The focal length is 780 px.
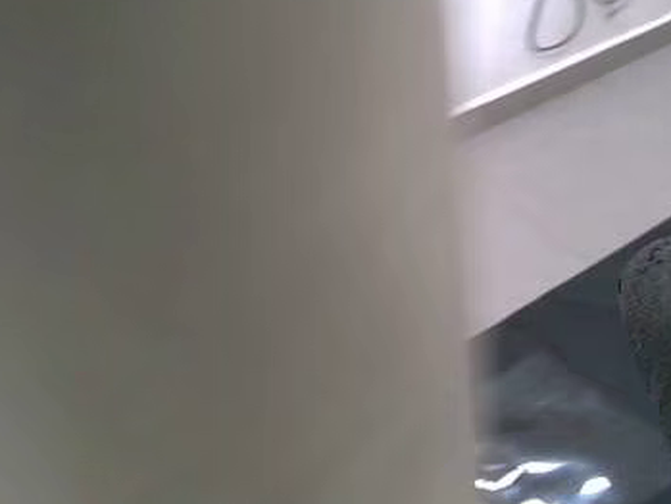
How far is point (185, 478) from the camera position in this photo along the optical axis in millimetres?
47

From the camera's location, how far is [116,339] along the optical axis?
0.137 ft

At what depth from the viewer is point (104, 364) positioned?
4.2 cm

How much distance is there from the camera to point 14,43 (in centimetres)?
3.5

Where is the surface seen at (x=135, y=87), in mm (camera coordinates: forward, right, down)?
(38, -10, -8)

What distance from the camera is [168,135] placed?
0.038 metres

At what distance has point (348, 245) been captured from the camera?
0.046 metres

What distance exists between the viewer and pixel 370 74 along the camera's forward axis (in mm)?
45

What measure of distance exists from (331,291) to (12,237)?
0.018 metres

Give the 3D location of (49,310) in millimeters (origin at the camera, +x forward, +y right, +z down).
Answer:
(40, -15, 3)

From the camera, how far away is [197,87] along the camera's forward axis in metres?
0.038
